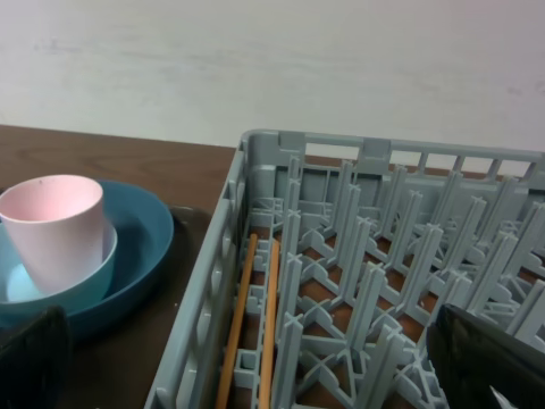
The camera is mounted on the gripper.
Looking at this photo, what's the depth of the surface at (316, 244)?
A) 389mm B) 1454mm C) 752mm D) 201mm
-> A
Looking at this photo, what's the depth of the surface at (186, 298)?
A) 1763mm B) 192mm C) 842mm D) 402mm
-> B
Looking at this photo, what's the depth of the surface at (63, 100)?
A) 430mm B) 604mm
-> B
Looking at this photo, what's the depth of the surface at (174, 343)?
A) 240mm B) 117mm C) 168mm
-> C
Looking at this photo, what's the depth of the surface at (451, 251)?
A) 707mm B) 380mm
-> B
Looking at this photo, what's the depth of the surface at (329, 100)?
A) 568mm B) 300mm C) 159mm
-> A
